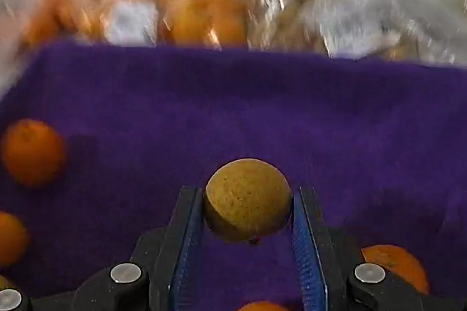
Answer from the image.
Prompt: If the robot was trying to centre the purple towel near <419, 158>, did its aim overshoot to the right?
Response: no

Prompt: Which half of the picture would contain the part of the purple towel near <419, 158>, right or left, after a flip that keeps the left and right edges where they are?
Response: right

